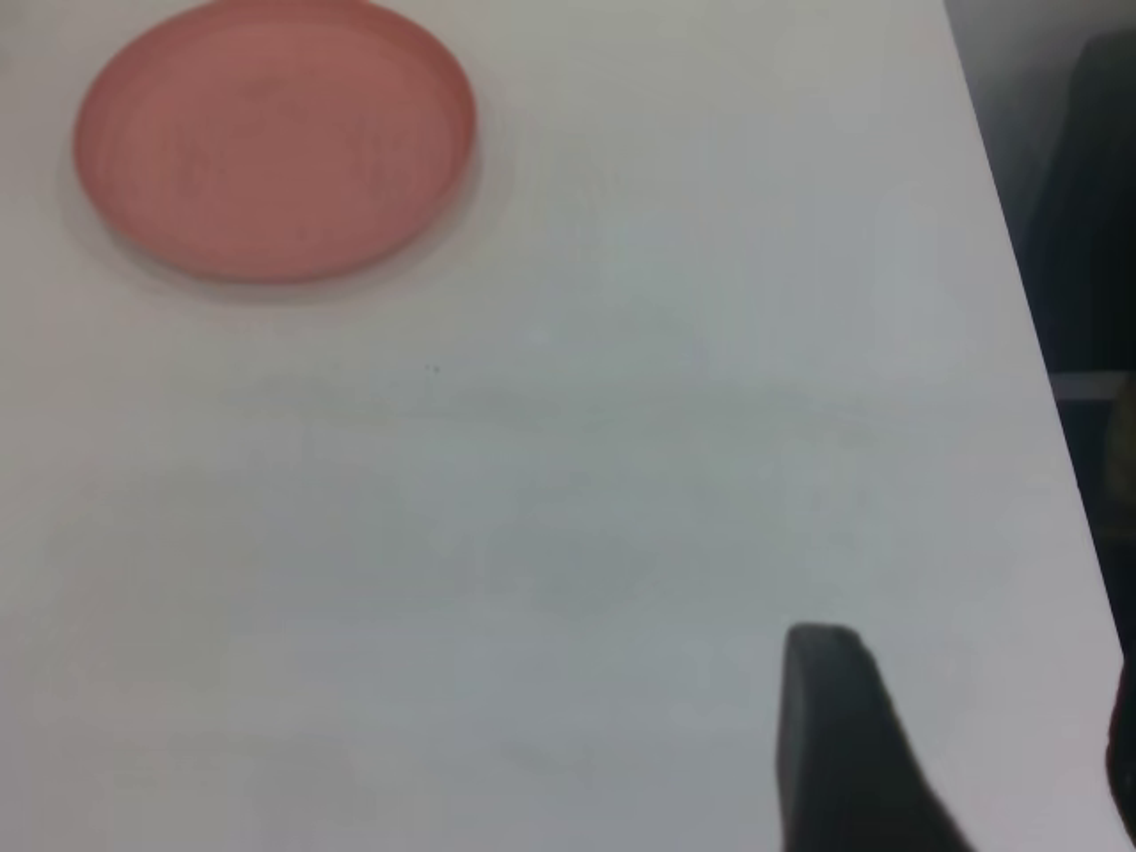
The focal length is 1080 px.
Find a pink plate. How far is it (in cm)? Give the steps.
Pixel: (267, 141)
Edge pixels: (75, 141), (473, 141)
Span in pixels = 473 − 75 = 398 px
Real span ≈ 20.4 cm
Depth = focal length × real span / span in pixels = 1080 × 20.4 / 398 = 55.4 cm
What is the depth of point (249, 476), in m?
0.478
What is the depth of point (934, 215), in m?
0.572
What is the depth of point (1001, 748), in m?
0.428
